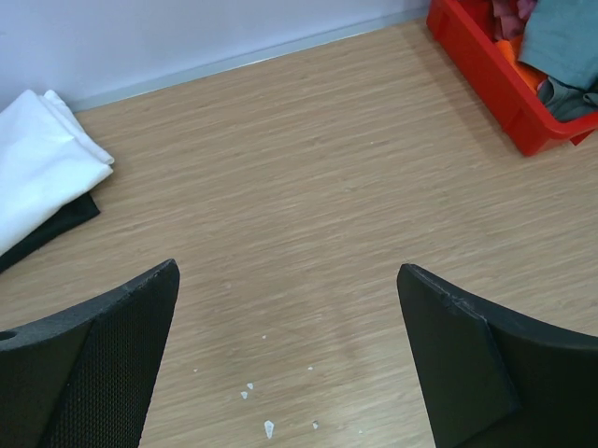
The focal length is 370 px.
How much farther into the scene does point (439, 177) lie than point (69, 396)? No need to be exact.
38 cm
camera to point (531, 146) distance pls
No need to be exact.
43 cm
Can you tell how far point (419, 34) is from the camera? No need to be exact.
54 cm
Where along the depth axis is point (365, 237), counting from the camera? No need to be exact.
43 cm
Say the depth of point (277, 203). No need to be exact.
46 cm
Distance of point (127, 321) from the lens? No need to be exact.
10 cm
